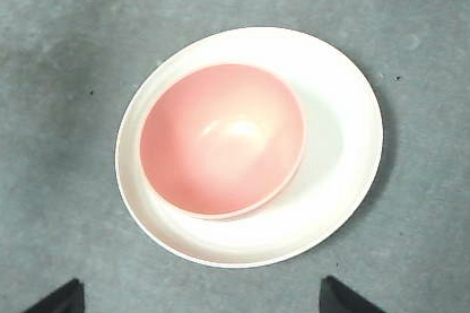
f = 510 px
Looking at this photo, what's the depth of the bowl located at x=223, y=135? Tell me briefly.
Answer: It's roughly 415 millimeters from the lens.
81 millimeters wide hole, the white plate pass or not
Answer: Nope.
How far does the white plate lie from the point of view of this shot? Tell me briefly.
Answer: Maybe 372 millimeters.
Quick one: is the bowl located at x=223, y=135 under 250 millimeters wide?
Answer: Yep.
